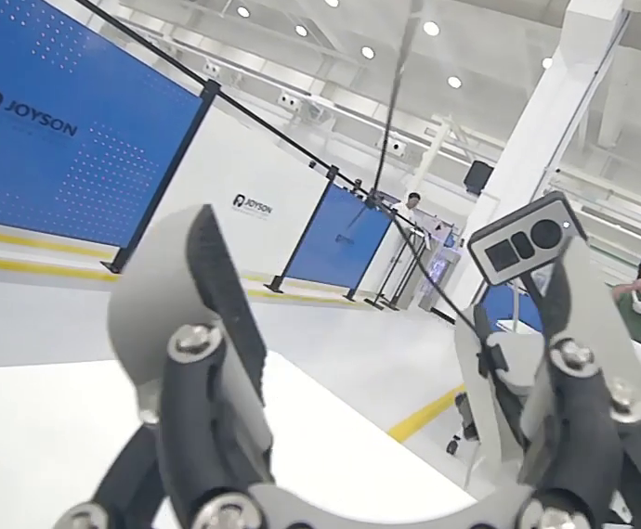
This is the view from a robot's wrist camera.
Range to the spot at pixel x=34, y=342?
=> ~1.64 m
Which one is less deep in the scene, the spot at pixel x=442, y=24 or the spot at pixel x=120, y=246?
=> the spot at pixel x=120, y=246
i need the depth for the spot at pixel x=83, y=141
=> ~2.11 m
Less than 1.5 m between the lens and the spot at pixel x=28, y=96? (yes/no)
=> no
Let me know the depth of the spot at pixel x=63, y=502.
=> ~0.36 m
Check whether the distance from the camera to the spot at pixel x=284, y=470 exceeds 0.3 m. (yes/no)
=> yes
